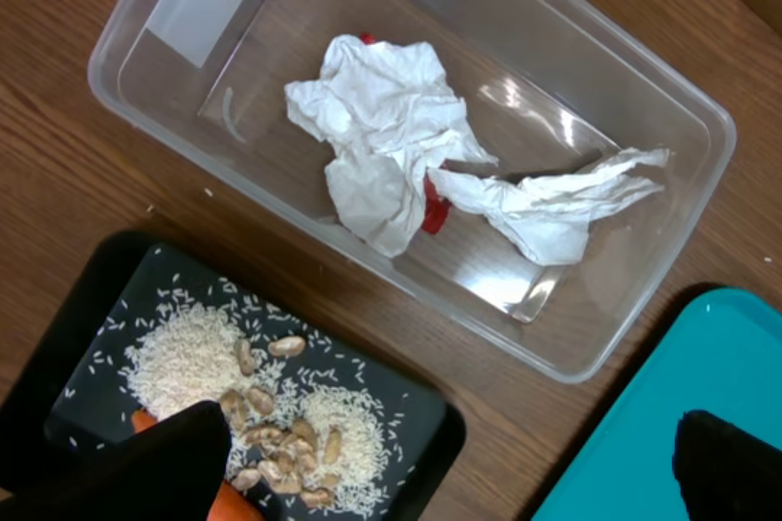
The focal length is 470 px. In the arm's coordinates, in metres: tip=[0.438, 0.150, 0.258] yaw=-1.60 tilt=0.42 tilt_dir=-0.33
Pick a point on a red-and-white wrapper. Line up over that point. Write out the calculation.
Red-and-white wrapper: at (435, 216)
Spot straight below the gripper: (406, 291)
Error right in the picture ≈ 0.017 m
Error up in the picture ≈ 0.053 m
Picture right, in the arm's axes = (cos(yaw), sin(yaw)) = (cos(-1.60), sin(-1.60)) = (-0.029, -1.000)
Picture up, in the arm's axes = (-sin(yaw), cos(yaw)) = (1.000, -0.029)
Move = error right · picture right + error up · picture up = 0.017 · (-0.029, -1.000) + 0.053 · (1.000, -0.029) = (0.053, -0.019) m
Goal = tip + move = (0.438, 0.150) + (0.053, -0.019) = (0.491, 0.131) m
Distance to move = √(0.053² + (-0.019)²) = 0.056 m
Lined up before moving (within 0.02 m)? 0.056 ≥ 0.02, so no
